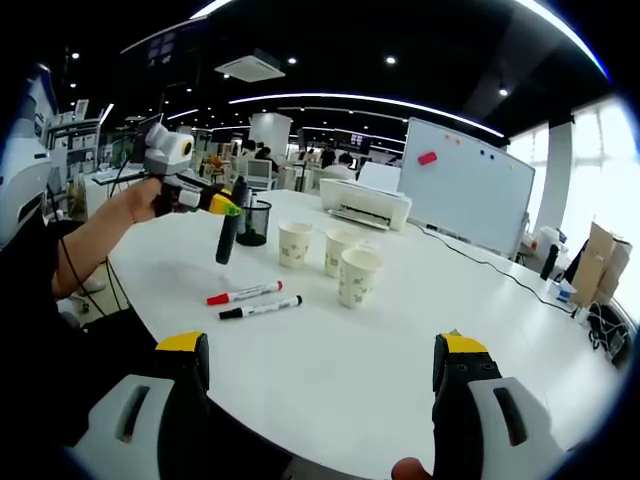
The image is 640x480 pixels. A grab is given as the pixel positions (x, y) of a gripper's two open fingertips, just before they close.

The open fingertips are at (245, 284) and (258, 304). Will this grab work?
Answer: Yes

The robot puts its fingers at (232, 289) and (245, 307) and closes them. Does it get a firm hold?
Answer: Yes

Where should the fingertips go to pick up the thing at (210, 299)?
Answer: [[241, 285], [253, 305]]

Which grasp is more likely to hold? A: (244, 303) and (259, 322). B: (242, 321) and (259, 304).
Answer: A

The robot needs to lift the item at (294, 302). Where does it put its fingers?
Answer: [[256, 299], [272, 320]]

